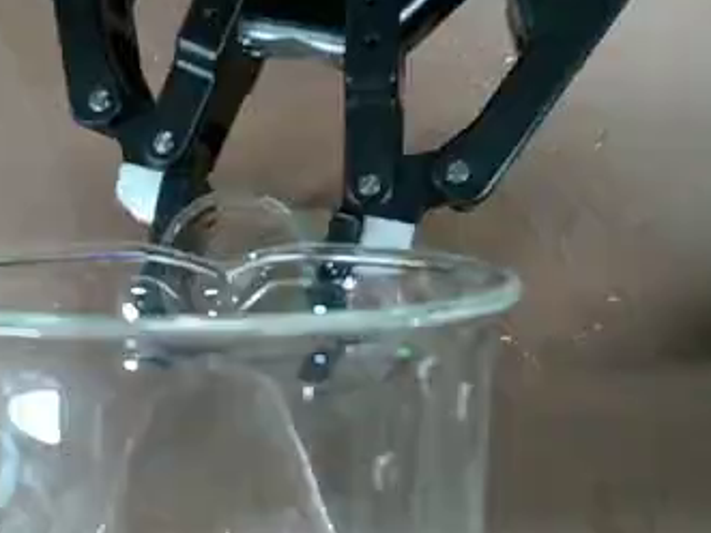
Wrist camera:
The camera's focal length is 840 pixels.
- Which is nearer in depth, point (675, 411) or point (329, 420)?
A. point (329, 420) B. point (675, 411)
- A
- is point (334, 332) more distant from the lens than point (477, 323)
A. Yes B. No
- B
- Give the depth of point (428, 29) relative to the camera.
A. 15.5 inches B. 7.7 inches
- B
